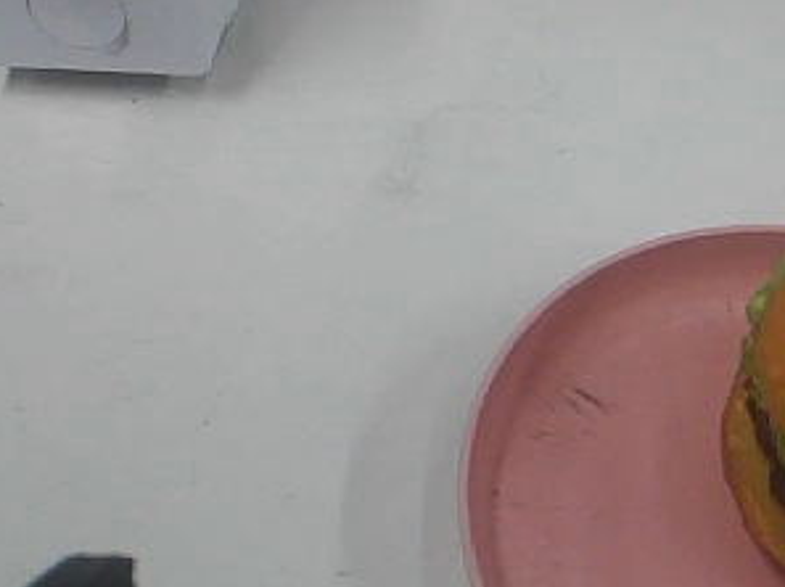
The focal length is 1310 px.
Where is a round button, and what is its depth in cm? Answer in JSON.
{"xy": [77, 9], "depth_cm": 49.7}
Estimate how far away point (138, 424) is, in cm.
43.0
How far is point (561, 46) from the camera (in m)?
0.563
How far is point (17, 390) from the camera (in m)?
0.438
